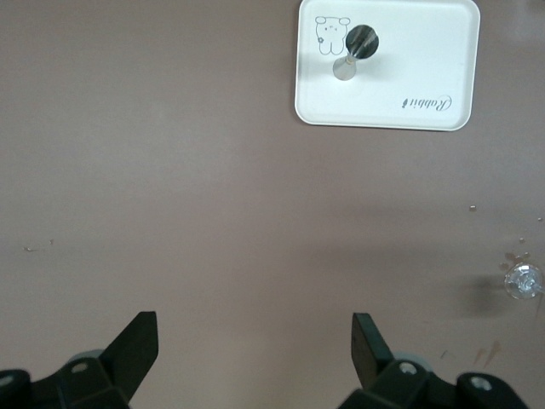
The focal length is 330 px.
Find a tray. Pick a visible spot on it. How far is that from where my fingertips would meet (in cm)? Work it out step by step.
Where the fingertips would meet: at (254, 333), depth ~ 16.4 cm
Tray: at (426, 67), depth ~ 57.3 cm
Forward = object depth - fingertip depth = 57.3 - 16.4 = 40.9 cm
Right of the fingertips ~ 27.5 cm
Down from the fingertips ~ -30.8 cm
Straight-line distance = sqrt(forward**2 + right**2 + down**2) = sqrt(40.9**2 + 27.5**2 + (-30.8)**2) = 58.1 cm
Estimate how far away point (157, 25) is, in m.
0.567
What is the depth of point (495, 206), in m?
0.600
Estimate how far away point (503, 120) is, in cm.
58.4
